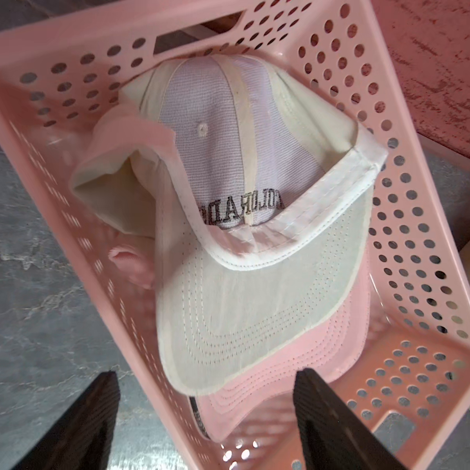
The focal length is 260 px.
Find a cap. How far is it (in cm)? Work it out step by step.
Location: (223, 150)
Edge pixels: (150, 70), (316, 325)
Size in the image = √((316 − 150)² + (325 − 70)²) = 304 px
Physical size ≈ 22.1 cm
Depth = focal length × physical size ÷ size in the image = 260 × 22.1 ÷ 304 = 18.9 cm
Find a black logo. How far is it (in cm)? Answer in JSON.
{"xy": [216, 216], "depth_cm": 17.4}
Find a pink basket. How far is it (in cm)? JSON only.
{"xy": [46, 72], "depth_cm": 13.0}
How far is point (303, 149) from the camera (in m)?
0.207
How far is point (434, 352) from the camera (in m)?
0.255
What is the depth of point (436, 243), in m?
0.223
